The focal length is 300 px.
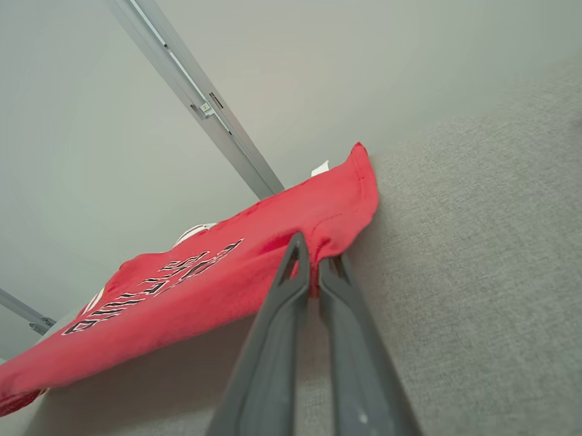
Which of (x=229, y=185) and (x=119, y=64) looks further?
(x=229, y=185)

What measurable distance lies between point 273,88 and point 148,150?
322mm

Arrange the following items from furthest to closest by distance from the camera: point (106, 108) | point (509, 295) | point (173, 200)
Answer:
point (173, 200)
point (106, 108)
point (509, 295)

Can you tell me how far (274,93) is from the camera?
0.599 m

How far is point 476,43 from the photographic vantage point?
0.514m

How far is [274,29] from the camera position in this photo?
1.748 ft

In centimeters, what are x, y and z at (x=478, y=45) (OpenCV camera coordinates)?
(33.7, -31.1, 51.6)

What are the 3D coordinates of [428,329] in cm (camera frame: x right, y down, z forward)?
(7.5, 6.0, 15.9)

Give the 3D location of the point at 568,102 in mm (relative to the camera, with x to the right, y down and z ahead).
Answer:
(231, -96, 232)

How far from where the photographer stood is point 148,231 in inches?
32.74

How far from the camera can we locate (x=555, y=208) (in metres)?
0.169

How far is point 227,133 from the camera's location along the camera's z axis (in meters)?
0.656

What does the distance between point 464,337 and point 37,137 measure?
35.07 inches

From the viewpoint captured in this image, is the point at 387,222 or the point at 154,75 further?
the point at 154,75

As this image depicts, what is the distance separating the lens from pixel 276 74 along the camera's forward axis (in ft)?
1.891

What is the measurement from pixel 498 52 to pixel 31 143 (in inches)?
39.47

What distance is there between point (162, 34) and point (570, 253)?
0.662 metres

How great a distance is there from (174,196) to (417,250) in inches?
26.73

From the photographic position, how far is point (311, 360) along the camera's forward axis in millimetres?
180

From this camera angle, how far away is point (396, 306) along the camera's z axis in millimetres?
179

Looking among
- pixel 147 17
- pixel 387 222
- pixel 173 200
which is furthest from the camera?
pixel 173 200

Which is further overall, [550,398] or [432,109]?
[432,109]

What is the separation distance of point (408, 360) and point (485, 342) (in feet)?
0.125
